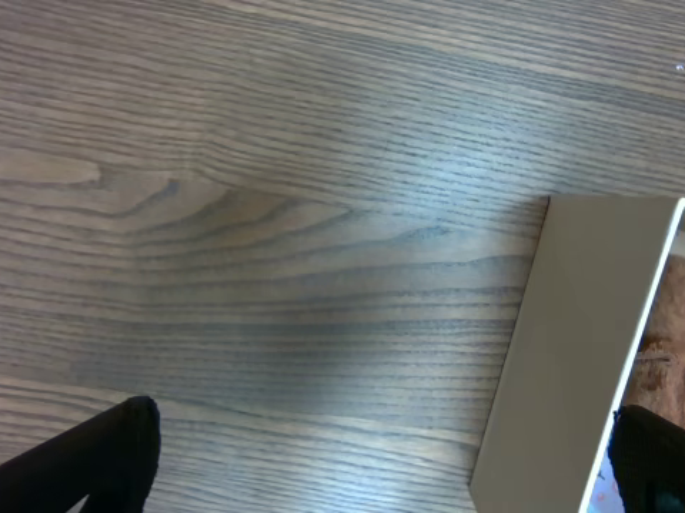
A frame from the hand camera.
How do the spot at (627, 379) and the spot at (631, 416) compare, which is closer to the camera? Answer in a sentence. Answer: Between the spot at (631, 416) and the spot at (627, 379), the nearer to the camera turns out to be the spot at (631, 416).
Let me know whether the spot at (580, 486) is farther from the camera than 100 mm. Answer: Yes
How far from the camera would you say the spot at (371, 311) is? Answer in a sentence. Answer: In camera coordinates, the spot at (371, 311) has a depth of 260 mm.
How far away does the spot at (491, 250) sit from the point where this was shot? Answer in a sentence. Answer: Measured from the camera, the spot at (491, 250) is 254 mm away.
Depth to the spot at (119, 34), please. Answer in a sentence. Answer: The range from the camera to the spot at (119, 34) is 243 mm.
